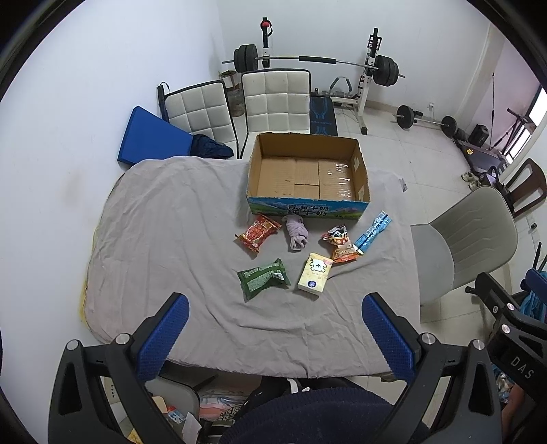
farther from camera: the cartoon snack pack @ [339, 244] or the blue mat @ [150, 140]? The farther one is the blue mat.
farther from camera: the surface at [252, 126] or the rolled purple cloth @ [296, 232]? The farther one is the surface at [252, 126].
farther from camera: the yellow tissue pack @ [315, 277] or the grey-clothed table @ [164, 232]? The farther one is the grey-clothed table.
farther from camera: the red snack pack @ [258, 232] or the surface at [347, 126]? The farther one is the surface at [347, 126].
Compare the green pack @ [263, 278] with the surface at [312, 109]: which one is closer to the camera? The green pack @ [263, 278] is the nearer one.
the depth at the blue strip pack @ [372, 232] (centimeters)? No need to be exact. Around 56 centimeters.
